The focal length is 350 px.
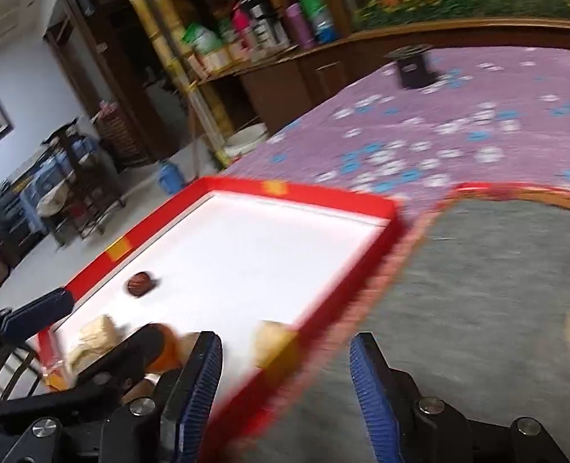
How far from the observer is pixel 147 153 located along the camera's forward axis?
12.336ft

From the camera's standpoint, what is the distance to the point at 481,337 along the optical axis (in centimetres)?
15.2

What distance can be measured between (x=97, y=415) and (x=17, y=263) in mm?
4771

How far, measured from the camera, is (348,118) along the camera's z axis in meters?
0.471

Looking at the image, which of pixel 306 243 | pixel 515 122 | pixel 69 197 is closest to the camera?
pixel 306 243

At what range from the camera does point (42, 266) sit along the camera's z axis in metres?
2.938

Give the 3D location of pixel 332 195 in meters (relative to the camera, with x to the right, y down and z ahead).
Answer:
(0.039, -0.030, 0.281)

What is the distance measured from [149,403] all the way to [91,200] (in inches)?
136.63

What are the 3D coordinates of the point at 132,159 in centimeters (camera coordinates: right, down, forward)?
(-192.0, -92.9, 401.9)

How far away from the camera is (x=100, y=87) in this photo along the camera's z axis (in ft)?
13.466

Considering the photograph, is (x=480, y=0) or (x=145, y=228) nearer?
(x=145, y=228)

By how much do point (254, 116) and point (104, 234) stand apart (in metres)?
1.663

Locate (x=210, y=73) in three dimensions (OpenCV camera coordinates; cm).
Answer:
(-45.0, -96.7, 192.6)

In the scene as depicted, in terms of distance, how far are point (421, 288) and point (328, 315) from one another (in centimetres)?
5.8

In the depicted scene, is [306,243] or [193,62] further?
[193,62]

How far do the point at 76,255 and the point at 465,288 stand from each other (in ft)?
10.454

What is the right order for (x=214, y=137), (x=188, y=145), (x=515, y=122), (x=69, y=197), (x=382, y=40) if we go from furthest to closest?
(x=188, y=145), (x=69, y=197), (x=214, y=137), (x=382, y=40), (x=515, y=122)

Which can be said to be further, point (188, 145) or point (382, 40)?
point (188, 145)

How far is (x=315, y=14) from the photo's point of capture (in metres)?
1.323

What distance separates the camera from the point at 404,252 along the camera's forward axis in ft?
0.719

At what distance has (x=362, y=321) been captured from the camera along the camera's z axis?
0.191 metres

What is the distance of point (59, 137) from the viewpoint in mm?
2398

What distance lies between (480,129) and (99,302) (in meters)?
0.442
